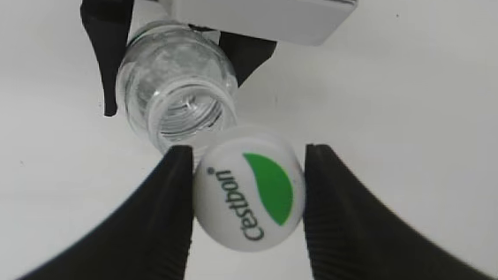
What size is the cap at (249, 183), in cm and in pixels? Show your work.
Real size: about 3.1 cm
Edge pixels: (249, 126), (249, 252)
Size in the image = 252 - 126 = 126 px
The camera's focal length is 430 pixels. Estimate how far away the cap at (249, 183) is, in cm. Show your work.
Distance from the camera = focal length * real size / size in the image = 430 * 3.1 / 126 = 10.6 cm
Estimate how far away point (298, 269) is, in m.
0.360
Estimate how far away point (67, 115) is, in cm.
29.9
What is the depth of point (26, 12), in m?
0.283
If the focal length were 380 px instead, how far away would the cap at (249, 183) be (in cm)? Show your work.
Distance from the camera = focal length * real size / size in the image = 380 * 3.1 / 126 = 9.3 cm
